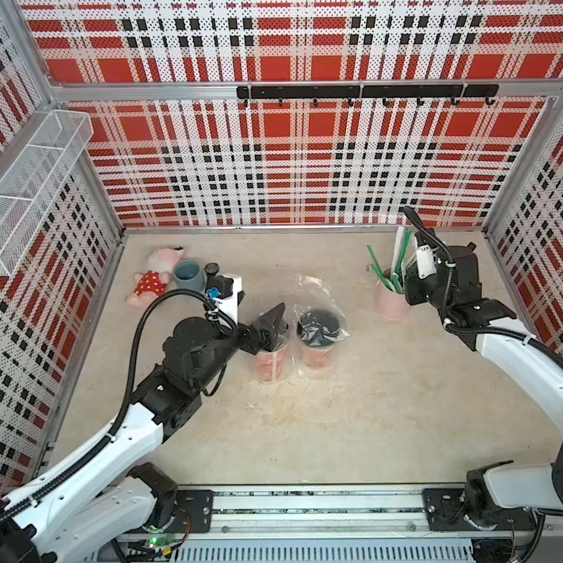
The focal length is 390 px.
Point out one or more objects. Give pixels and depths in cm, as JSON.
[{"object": "pink plush pig toy", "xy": [150, 286], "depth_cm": 102.0}, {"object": "white wire mesh basket", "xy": [19, 193], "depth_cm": 77.5}]
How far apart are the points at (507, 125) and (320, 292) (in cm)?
67.5
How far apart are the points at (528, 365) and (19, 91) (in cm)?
106.8
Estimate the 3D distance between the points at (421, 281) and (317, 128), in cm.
49.5
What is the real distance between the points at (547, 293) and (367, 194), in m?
0.551
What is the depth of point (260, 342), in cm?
68.2
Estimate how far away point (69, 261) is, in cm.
102.5
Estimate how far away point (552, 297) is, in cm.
99.4
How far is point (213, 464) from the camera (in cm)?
81.3
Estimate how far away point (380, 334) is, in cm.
100.9
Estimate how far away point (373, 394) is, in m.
0.906
